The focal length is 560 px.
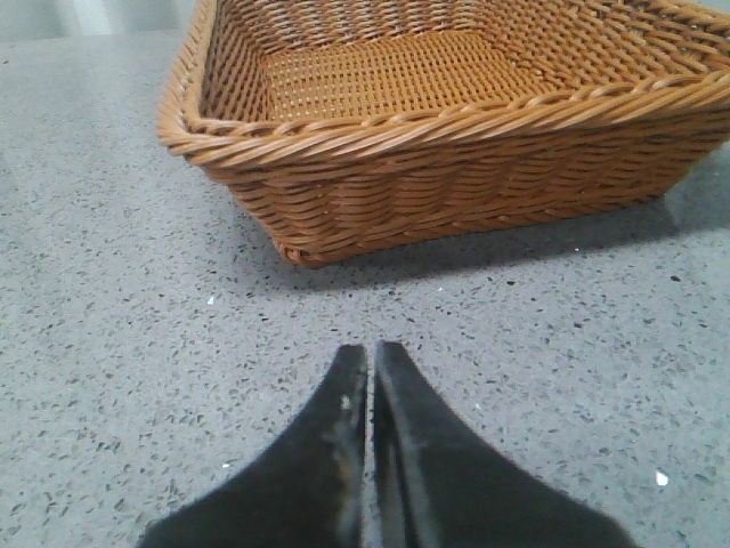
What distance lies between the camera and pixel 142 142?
34.3 centimetres

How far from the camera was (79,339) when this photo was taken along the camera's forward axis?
201mm

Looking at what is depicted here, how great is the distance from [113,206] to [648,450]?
24.8 centimetres

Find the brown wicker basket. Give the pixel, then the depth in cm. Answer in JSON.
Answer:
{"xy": [456, 171], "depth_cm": 19.3}

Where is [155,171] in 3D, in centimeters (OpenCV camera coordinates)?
(-11.5, -4.3, 30.8)

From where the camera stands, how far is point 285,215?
0.199 meters

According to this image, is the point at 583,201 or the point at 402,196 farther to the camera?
the point at 583,201

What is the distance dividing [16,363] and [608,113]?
0.211 meters

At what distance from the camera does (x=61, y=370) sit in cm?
18.9

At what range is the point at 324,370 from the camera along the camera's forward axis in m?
0.181

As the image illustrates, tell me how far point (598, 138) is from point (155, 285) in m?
0.173

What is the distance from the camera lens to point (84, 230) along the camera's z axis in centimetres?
26.2

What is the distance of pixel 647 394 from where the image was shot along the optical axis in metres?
0.166

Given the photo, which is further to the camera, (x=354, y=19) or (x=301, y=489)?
(x=354, y=19)

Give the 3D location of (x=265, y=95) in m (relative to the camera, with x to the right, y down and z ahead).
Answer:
(-0.063, -0.098, 0.354)

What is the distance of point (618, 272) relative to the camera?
21.2 cm

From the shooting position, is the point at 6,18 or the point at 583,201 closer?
the point at 583,201
